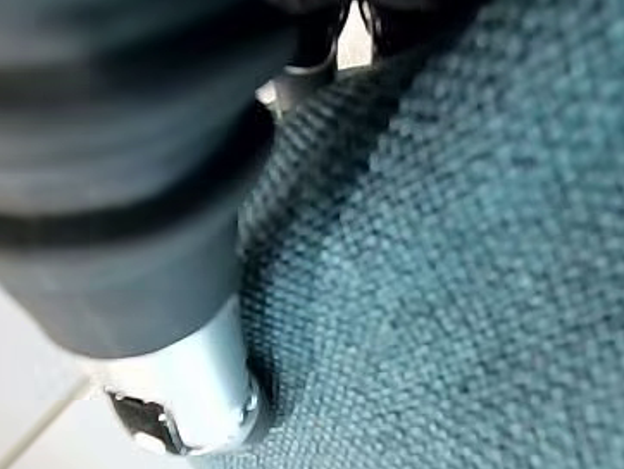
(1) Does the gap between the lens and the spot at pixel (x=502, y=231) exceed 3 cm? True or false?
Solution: True
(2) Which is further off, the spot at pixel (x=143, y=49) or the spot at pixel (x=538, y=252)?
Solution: spot at pixel (x=538, y=252)
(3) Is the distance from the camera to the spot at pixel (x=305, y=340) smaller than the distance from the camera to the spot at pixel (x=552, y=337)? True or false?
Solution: False
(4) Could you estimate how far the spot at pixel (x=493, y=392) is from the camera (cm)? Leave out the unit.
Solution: 8.6
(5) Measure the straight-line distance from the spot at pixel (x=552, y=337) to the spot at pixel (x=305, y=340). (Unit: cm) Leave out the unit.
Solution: 4.4
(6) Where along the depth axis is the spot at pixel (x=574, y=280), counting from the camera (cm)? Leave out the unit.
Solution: 7.2
